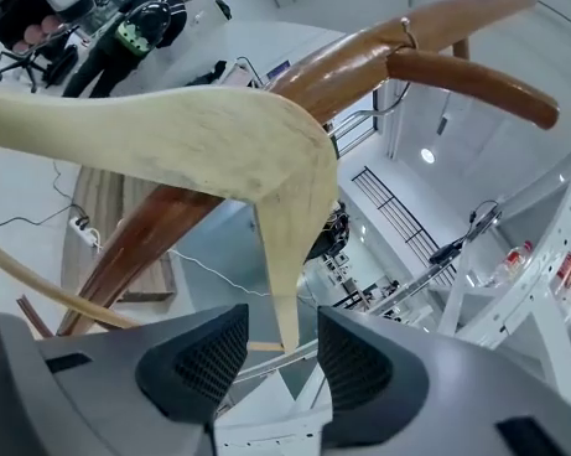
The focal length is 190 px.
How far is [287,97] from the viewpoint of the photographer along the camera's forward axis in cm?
9.4

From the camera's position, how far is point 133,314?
1.10 metres

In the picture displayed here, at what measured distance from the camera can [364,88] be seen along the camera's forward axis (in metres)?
0.09

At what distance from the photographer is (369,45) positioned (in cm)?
7.8

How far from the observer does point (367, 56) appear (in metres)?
0.09

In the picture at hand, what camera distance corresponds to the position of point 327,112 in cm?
9.2

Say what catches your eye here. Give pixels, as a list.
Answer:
- hanger (130, 127)
- rack (379, 58)

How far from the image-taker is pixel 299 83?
3.53 inches

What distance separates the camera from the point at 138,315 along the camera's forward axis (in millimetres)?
1121
